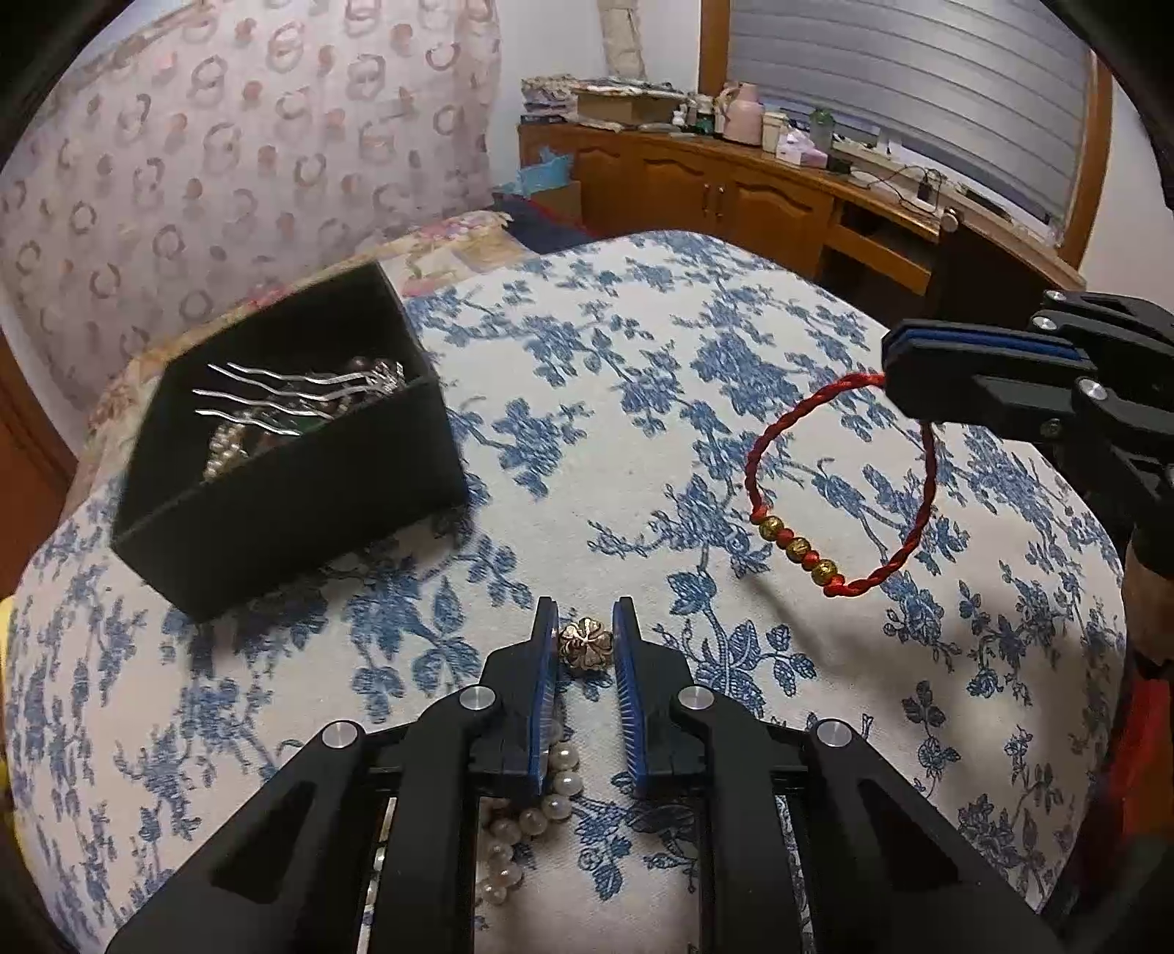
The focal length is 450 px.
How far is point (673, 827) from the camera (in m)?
0.096
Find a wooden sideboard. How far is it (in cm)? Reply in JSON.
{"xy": [734, 184], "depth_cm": 106.4}
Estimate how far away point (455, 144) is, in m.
1.454
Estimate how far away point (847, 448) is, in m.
0.182
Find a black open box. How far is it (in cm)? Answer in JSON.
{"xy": [294, 470], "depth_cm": 11.2}
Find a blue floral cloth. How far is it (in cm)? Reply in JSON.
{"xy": [624, 382], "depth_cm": 20.6}
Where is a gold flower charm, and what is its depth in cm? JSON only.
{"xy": [584, 643], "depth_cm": 12.6}
